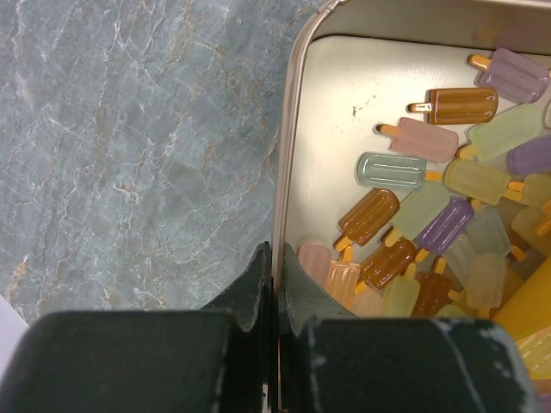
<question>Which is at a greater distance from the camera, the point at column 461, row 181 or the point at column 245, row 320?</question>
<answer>The more distant is the point at column 461, row 181.</answer>
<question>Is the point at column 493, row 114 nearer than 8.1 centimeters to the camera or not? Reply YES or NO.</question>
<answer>NO</answer>
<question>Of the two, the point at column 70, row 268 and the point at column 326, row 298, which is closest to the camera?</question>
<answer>the point at column 326, row 298</answer>
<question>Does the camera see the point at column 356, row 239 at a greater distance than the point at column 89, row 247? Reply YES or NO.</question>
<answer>NO</answer>
